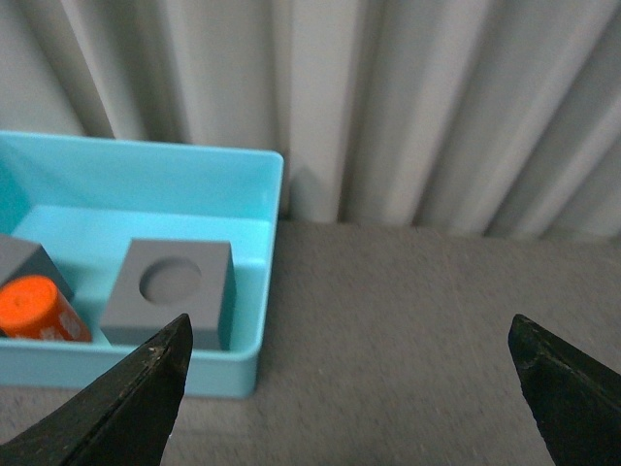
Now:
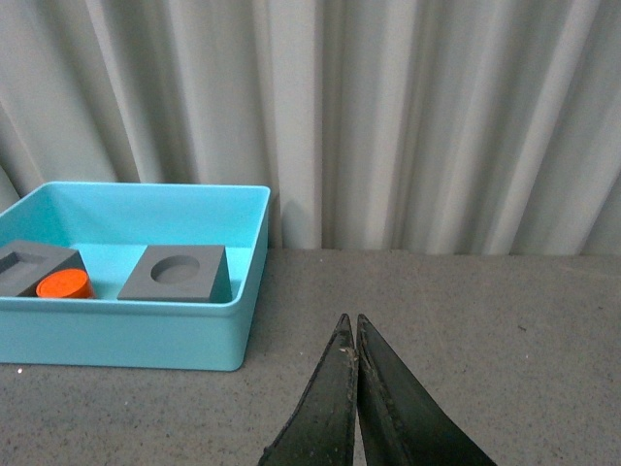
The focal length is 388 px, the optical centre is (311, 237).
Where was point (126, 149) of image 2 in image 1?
[94, 93]
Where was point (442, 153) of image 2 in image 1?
[497, 121]
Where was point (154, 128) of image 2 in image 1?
[131, 68]
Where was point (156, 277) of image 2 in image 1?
[146, 285]
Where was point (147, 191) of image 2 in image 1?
[127, 150]
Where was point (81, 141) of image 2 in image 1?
[30, 81]
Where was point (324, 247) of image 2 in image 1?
[339, 220]
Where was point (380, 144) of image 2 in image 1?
[427, 108]
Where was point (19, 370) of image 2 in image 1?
out of view
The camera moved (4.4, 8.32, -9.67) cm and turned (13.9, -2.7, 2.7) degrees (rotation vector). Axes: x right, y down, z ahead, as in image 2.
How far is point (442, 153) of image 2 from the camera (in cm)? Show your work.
Match in image 1: (497, 121)
Lens distortion: small
With the camera's turn undone = (497, 121) rotated by (-13.9, 2.7, -2.7) degrees = (508, 208)
Disparity in x = 508 - 442 = 66 px
Pixels from centre = 508 - 311 = 197 px
Depth = (focal length · move right - pixels from centre · move ahead) / disparity = (388 · 4.4 - 197 · (-9.67)) / 66 = (1707.2 - (-1904.99)) / 66 = 3612.19 / 66 = 54.7 cm
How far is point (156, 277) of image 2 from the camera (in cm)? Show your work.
Match in image 1: (146, 285)
Lens distortion: small
With the camera's turn undone = (146, 285) rotated by (-13.9, 2.7, -2.7) degrees = (162, 391)
Disparity in y = 391 - 277 = 114 px
Pixels from centre = 391 - 237 = 154 px
Depth = (focal length · move down - pixels from centre · move ahead) / disparity = (388 · 8.32 - 154 · (-9.67)) / 114 = (3228.16 - (-1489.18)) / 114 = 4717.34 / 114 = 41.4 cm
